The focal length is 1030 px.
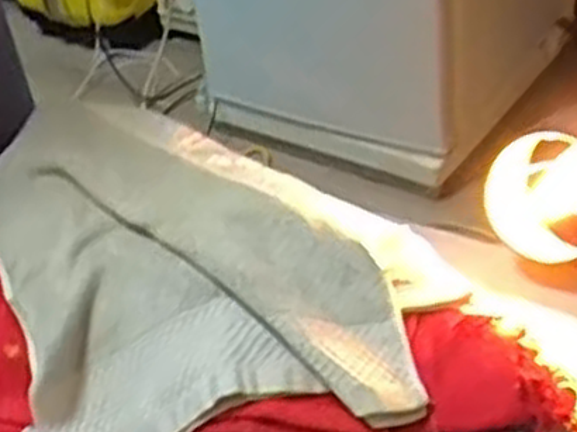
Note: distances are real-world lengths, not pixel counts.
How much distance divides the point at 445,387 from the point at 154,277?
0.226 meters

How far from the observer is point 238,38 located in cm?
179.4

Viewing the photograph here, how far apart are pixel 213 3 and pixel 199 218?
107.9 cm

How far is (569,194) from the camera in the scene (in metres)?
0.903

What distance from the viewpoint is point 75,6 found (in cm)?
203.1

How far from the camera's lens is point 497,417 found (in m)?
0.662

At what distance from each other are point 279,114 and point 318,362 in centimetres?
121.1

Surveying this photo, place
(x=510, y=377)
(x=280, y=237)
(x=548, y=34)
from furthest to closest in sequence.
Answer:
(x=548, y=34) > (x=280, y=237) > (x=510, y=377)

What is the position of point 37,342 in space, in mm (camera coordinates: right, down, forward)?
(-180, 91, 750)

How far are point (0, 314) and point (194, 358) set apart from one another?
0.178 metres

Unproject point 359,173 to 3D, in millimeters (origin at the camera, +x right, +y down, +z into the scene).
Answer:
(128, -76, 1852)

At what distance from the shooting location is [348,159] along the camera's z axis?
184.0 centimetres

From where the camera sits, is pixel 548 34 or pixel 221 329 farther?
pixel 548 34

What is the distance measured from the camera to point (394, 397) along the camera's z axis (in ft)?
2.220

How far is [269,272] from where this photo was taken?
0.734 metres

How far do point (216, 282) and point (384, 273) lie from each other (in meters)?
0.121

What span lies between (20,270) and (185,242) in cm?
13.6

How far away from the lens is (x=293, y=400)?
690mm

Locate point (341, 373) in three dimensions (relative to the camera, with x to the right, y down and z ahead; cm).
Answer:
(3.5, 10.3, 67.9)

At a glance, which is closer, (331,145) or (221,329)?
(221,329)

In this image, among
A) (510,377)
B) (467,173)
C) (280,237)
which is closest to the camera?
(510,377)

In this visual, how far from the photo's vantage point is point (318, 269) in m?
0.739

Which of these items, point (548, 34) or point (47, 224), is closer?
point (47, 224)
